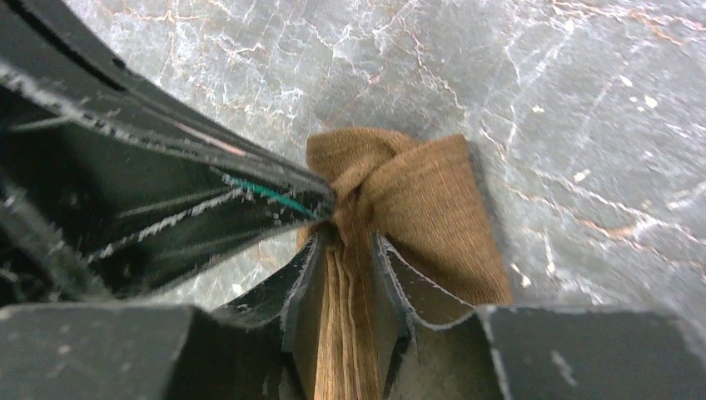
> To get my fingers lined up with the brown cloth napkin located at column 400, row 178, which way and how far do I move sideways? [m]
Right by 0.021 metres.
> How far ahead of the fingertips, in the direction they point, is the brown cloth napkin? [m]
Approx. 0.014 metres.
